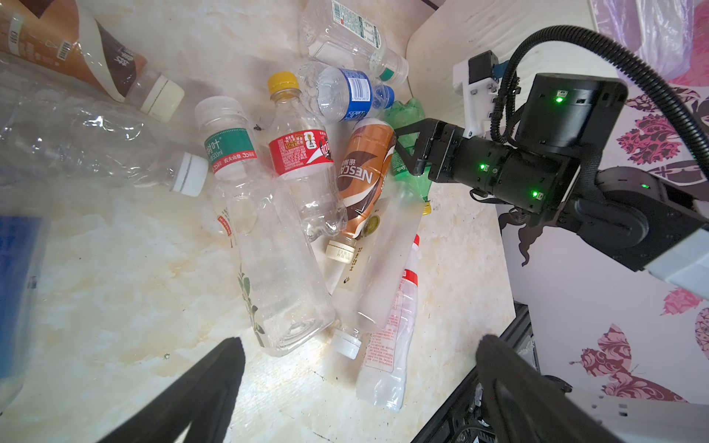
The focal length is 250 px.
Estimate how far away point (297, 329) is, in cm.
18.9
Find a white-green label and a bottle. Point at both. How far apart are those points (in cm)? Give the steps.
White-green label: at (345, 16), depth ≈ 28.6 cm
Bottle: at (284, 292), depth ≈ 19.1 cm
Gap across the image ≈ 27.3 cm
Depth gap = 28.6 − 19.1 = 9.5 cm
Total distance = √(gap across the image² + depth gap²) = √(27.3² + 9.5²) = 28.9 cm
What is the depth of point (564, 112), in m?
0.181
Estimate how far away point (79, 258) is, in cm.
17.3
